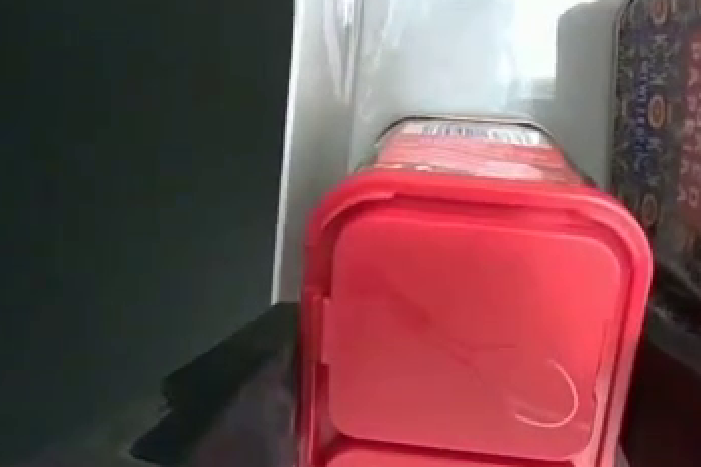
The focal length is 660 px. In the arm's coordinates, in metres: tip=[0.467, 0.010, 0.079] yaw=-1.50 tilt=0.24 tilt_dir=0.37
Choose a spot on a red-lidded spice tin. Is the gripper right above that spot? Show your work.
Red-lidded spice tin: pixel (471, 366)
Going straight down, the gripper lands at: (456, 331)
Gap right in the picture ≈ 0.002 m
Gap up in the picture ≈ 0.000 m
Picture right, in the arm's axes = (cos(yaw), sin(yaw)) = (cos(-1.50), sin(-1.50)) = (0.071, -0.997)
Picture up, in the arm's axes = (-sin(yaw), cos(yaw)) = (0.997, 0.071)
Move = gap right × picture right + gap up × picture up = 0.002 × (0.071, -0.997) + 0.000 × (0.997, 0.071) = (0.000, -0.002) m
Target = tip + move = (0.467, 0.010) + (0.000, -0.002) = (0.467, 0.008) m
Length of the move = √(0.000² + (-0.002)²) = 0.002 m
Lined up (within 0.02 m)? 0.002 < 0.02, so yes
